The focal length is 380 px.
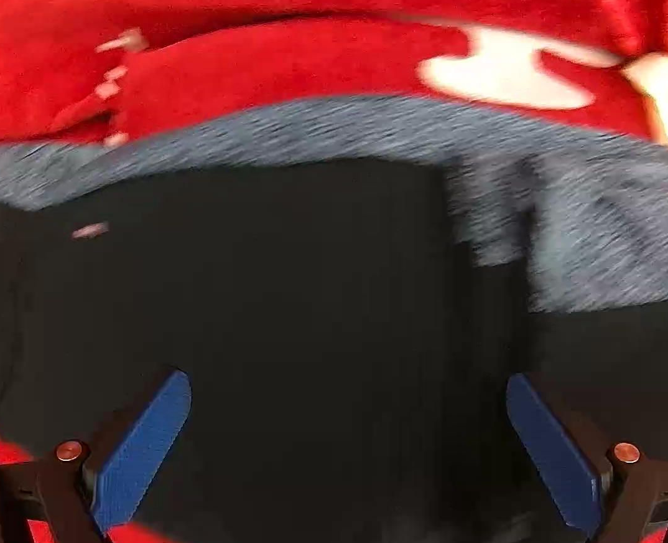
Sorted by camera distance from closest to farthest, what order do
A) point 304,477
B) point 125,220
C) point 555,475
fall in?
point 555,475 → point 304,477 → point 125,220

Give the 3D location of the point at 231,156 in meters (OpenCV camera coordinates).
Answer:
(-0.048, -0.053, 0.169)

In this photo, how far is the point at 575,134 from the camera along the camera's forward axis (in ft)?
0.491

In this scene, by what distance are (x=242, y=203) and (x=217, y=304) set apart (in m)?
0.047

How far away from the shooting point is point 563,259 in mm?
140

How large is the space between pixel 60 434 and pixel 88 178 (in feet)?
0.484

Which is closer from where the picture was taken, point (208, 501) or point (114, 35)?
point (208, 501)

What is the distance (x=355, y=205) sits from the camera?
16.1 cm

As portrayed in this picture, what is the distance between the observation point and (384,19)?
177mm

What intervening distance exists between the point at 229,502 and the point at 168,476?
0.031 m

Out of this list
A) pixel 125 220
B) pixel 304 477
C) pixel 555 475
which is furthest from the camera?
pixel 125 220

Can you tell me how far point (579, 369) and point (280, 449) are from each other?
123 mm

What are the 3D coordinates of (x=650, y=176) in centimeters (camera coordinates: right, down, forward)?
(15.6, -4.5, 13.8)

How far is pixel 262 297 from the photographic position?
158 millimetres

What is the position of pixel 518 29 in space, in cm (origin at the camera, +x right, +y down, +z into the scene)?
(10.4, -13.6, 16.8)

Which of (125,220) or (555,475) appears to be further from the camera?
(125,220)

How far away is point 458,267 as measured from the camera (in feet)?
0.485

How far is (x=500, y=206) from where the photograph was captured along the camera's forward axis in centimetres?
15.2

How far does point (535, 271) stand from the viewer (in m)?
0.142

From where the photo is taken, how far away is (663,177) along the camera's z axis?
0.137m

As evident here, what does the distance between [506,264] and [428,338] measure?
4.4 cm

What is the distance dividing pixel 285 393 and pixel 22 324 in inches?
6.84

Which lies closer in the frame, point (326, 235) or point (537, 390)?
point (537, 390)
